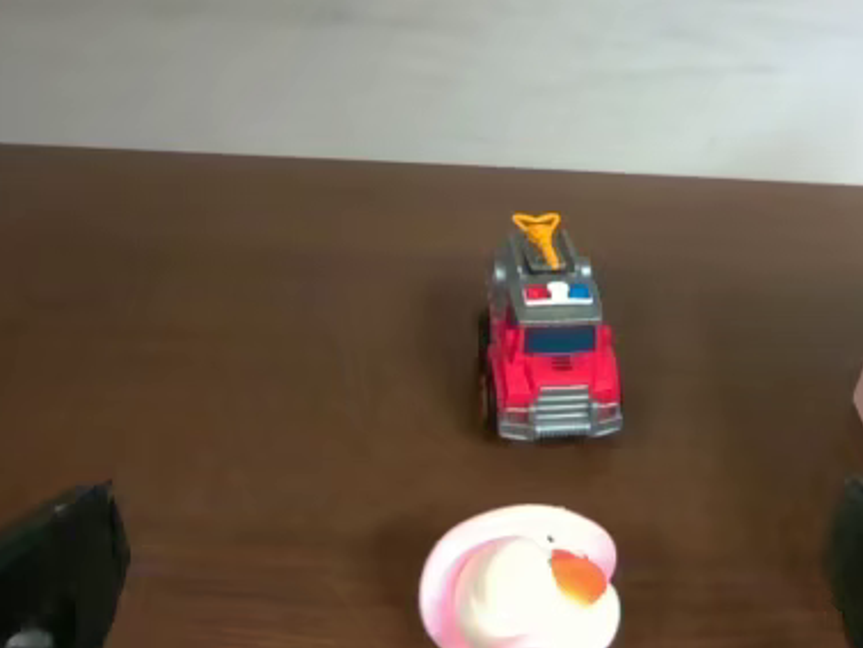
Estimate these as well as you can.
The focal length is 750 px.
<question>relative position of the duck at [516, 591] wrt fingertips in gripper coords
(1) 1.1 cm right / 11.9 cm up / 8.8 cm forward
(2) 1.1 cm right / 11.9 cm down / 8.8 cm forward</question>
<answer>(2) 1.1 cm right / 11.9 cm down / 8.8 cm forward</answer>
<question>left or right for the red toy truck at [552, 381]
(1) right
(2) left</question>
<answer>(1) right</answer>
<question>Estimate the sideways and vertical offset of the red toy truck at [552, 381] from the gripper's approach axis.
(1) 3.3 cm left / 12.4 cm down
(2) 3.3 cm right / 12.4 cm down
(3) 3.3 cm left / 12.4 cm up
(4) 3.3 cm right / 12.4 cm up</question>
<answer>(2) 3.3 cm right / 12.4 cm down</answer>
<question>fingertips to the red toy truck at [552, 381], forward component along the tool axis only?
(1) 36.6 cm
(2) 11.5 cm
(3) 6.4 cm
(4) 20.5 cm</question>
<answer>(4) 20.5 cm</answer>
